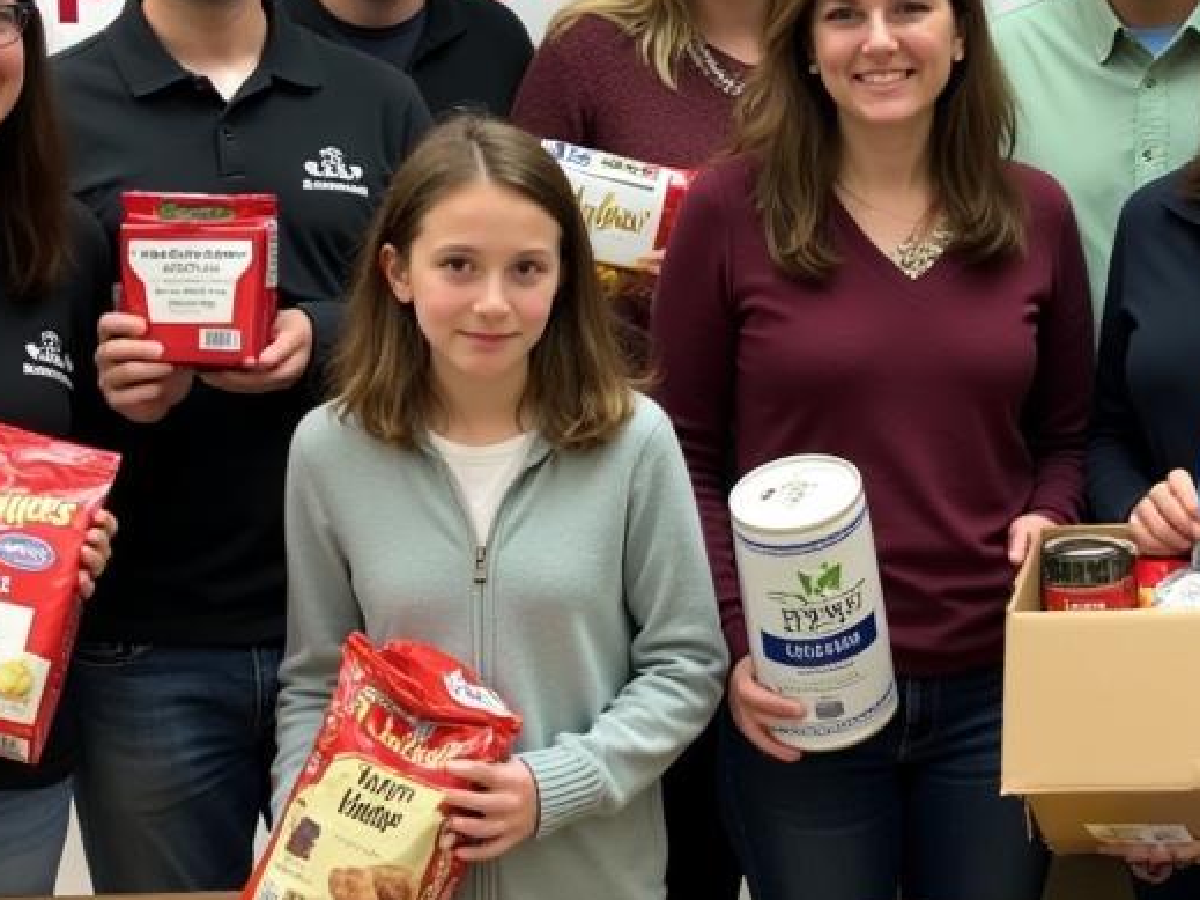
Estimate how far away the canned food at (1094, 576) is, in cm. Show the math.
Endpoints: (1038, 571), (1137, 571)
Physical size ≈ 7.9 cm
Size in the image = 1137 − 1038 = 99 px
Focal length ≈ 1970 px
Distance = focal length × physical size ÷ size in the image = 1970 × 7.9 ÷ 99 = 157.2 cm
